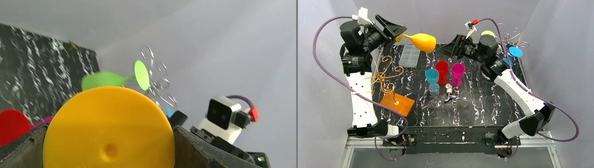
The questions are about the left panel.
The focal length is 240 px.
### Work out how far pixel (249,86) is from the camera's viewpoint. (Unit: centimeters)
84.0 centimeters, roughly.

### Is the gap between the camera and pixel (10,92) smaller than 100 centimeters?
Yes.

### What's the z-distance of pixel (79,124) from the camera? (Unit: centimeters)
Estimated at 12.1 centimeters.

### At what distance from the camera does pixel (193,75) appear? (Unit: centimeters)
The depth is 93.0 centimeters.

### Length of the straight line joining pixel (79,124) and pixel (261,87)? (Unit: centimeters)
Approximately 80.8 centimeters.

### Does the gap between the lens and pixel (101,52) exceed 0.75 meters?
Yes.

